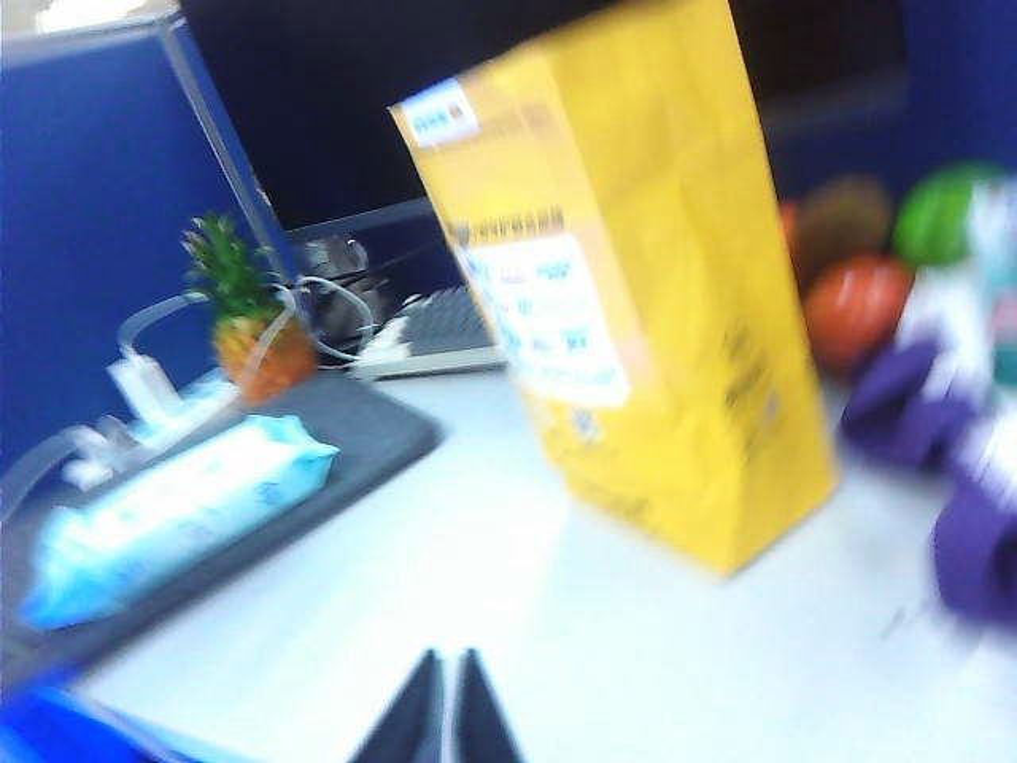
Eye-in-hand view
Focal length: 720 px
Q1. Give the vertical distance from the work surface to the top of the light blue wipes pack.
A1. around 7.3 centimeters

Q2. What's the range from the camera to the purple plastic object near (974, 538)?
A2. around 28.8 centimeters

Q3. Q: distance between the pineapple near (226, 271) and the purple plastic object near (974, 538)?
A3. around 72.4 centimeters

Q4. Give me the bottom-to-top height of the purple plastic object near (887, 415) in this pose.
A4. around 6.6 centimeters

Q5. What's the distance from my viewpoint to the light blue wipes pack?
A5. around 51.7 centimeters

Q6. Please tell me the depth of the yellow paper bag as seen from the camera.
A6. around 30.7 centimeters

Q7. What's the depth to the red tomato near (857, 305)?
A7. around 47.7 centimeters

